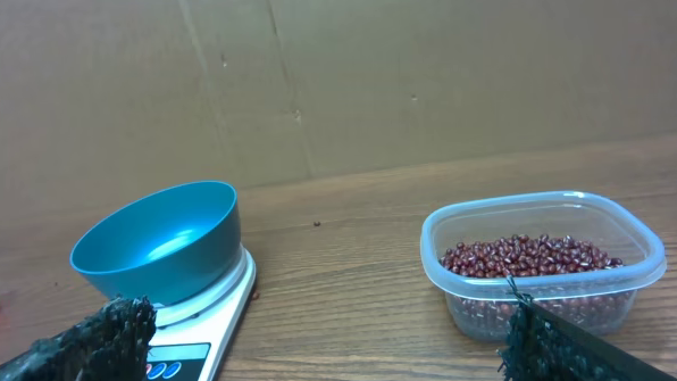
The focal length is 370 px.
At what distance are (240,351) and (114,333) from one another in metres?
0.286

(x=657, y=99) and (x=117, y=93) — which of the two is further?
(x=117, y=93)

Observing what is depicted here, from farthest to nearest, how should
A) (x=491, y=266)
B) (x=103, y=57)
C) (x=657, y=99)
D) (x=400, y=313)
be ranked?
(x=103, y=57), (x=657, y=99), (x=400, y=313), (x=491, y=266)

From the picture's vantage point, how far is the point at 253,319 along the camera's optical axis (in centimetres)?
37.2

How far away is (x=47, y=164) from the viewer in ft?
2.397

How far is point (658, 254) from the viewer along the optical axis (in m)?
0.241

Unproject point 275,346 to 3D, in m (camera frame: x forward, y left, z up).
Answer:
(0.335, 0.057, -0.141)

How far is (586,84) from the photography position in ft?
1.727

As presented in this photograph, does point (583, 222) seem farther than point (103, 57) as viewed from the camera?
No

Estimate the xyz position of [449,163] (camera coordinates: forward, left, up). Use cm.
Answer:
(59.9, -17.9, 4.4)

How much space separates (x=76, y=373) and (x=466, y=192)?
1.609 ft

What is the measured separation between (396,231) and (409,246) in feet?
0.115

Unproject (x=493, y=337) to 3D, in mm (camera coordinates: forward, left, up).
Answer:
(283, -118, -112)

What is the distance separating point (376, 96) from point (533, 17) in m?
0.239

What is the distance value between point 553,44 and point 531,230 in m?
0.321

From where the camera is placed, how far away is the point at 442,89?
0.560 meters

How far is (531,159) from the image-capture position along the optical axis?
1.805ft

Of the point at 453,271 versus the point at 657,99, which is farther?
the point at 657,99

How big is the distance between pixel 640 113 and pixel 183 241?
65.6 centimetres

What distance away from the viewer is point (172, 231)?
0.453m

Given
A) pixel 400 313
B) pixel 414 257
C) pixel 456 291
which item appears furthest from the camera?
pixel 414 257

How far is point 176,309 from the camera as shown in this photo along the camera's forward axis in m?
0.345

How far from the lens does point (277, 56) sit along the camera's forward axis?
57.6 centimetres
